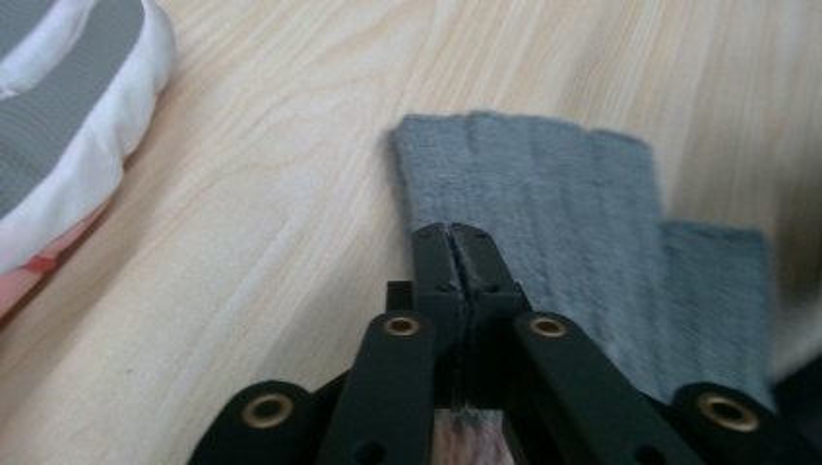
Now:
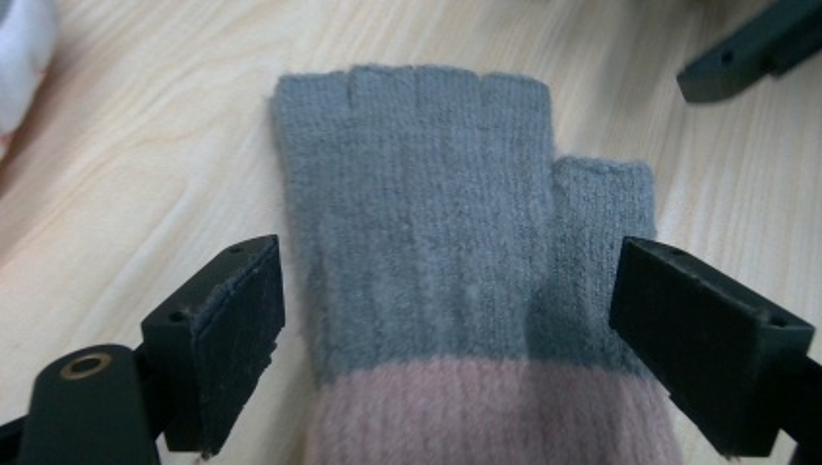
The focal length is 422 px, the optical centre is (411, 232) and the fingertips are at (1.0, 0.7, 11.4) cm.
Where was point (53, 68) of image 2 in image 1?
[164, 91]
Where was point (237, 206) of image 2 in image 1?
[339, 238]
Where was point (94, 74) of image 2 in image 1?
[193, 96]
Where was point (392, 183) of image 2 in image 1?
[522, 232]
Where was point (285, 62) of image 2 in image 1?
[379, 95]
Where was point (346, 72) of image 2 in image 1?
[465, 116]
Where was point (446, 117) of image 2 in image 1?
[563, 170]
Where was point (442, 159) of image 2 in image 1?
[566, 213]
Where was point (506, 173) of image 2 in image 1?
[624, 231]
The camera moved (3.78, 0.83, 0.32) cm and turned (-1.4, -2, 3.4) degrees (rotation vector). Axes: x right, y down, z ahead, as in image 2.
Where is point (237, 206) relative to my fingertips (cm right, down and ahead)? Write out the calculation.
In image 1: (339, 238)
Lens distortion: small
With the camera's turn undone = (339, 238) rotated by (1.4, 2, -3.4) degrees = (354, 231)
Disparity in x = 354 − 237 = 117 px
Pixels from centre = 354 − 411 = -57 px
Depth = (focal length × move right − pixels from centre × move ahead) ÷ disparity = (422 × 3.78 − (-57) × 0.32) ÷ 117 = (1595.16 − (-18.24)) ÷ 117 = 1613.4 ÷ 117 = 13.8 cm
Right of the camera = (x − centre x) × depth ÷ focal length = (237 − 411) × 13.8 ÷ 422 = -5.7 cm
Down from the camera = (y − centre y) × depth ÷ focal length = (206 − 232) × 13.8 ÷ 422 = -0.9 cm
Offset = (right, down, depth) − fingertips = (-5.7, -0.9, 13.8) − (1.0, 0.7, 11.4) = (-6.7, -1.6, 2.4) cm
Between the fingers? no
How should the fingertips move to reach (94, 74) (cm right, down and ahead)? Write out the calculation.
In image 1: (193, 96)
Lens distortion: small
With the camera's turn undone = (193, 96) rotated by (1.4, 2, -3.4) degrees = (202, 100)
Disparity in x = 202 − 94 = 108 px
Pixels from centre = 202 − 411 = -209 px
Depth = (focal length × move right − pixels from centre × move ahead) ÷ disparity = (422 × 3.78 − (-209) × 0.32) ÷ 108 = (1595.16 − (-66.88)) ÷ 108 = 1662.04 ÷ 108 = 15.4 cm
Right of the camera ≈ -11.7 cm
Down from the camera ≈ -5.9 cm
Offset = (right, down, depth) − fingertips = (-11.7, -5.9, 15.4) − (1.0, 0.7, 11.4) = (-12.7, -6.6, 4.0) cm
Between the fingers? no
